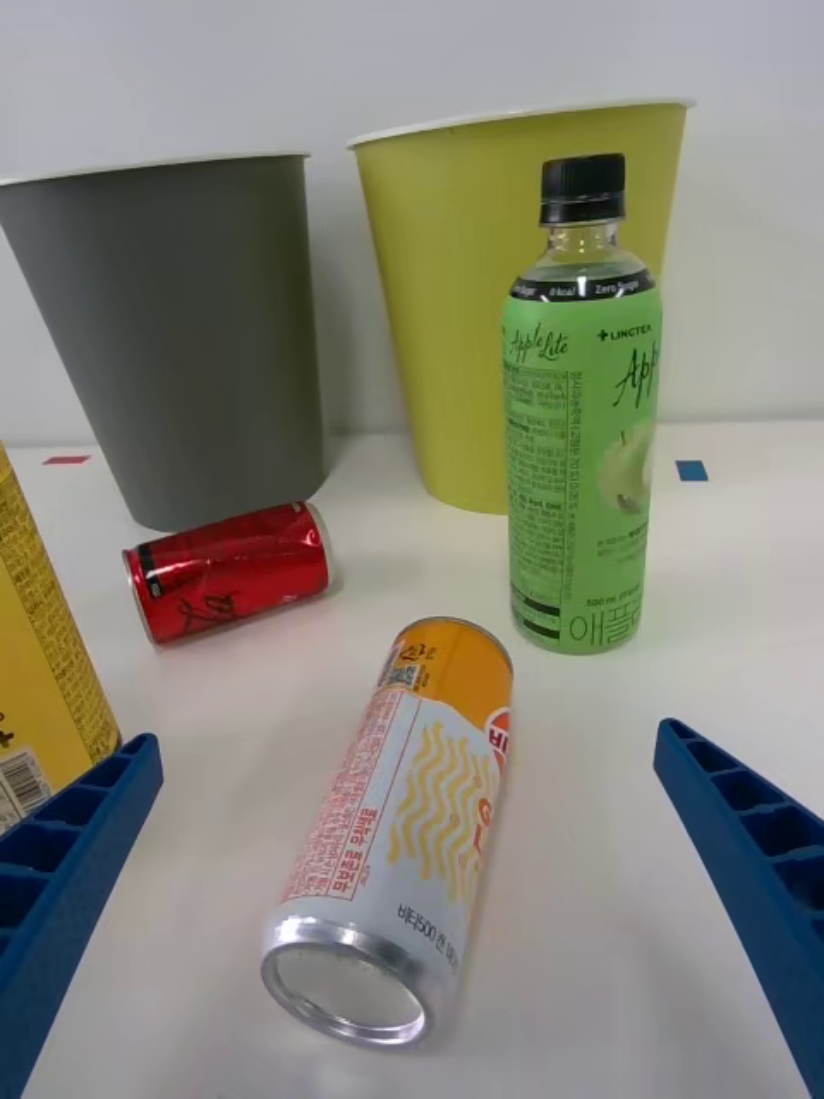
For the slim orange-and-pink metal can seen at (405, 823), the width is 2 in.
